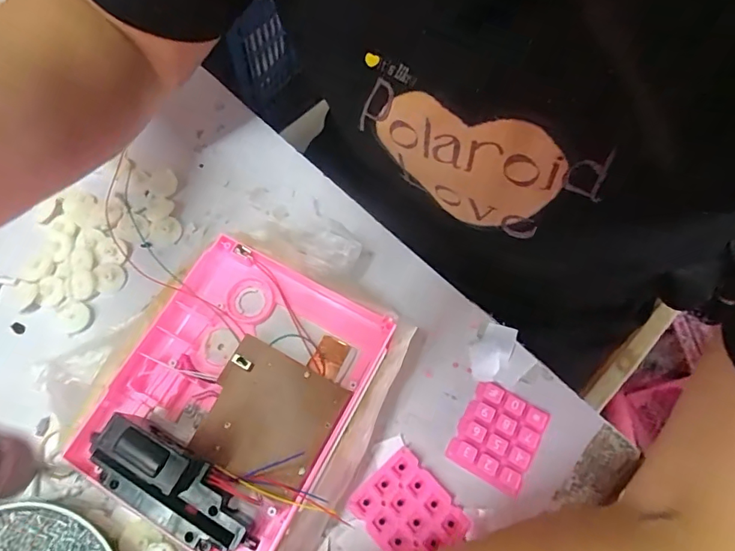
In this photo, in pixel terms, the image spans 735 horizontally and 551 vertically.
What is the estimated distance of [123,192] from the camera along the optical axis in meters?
0.370

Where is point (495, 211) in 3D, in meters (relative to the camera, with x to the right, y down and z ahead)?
(0.072, -0.036, 0.272)

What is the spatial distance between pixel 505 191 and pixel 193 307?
20.4 centimetres

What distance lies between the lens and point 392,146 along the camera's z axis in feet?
0.902

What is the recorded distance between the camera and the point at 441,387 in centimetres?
32.8

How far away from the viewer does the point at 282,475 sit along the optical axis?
0.264 metres

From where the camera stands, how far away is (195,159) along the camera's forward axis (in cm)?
39.1

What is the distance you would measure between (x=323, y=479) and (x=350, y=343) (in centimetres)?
8.1

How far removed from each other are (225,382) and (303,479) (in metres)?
0.073

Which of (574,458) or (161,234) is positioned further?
(161,234)

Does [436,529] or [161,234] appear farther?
[161,234]

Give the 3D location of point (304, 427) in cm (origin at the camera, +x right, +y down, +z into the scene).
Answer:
(-3.7, 8.8, 27.4)

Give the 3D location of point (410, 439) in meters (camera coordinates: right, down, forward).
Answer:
(0.028, 0.107, 0.312)

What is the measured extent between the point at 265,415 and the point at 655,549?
0.193m

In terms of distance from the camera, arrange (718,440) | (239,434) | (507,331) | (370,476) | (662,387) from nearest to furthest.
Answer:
1. (718,440)
2. (239,434)
3. (370,476)
4. (507,331)
5. (662,387)

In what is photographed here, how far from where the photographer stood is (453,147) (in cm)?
25.2

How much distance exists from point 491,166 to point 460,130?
0.082ft

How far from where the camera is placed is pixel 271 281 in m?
0.313

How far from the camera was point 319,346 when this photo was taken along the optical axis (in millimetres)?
300

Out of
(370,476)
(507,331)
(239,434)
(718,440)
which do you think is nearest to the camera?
(718,440)

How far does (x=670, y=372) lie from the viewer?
691 mm
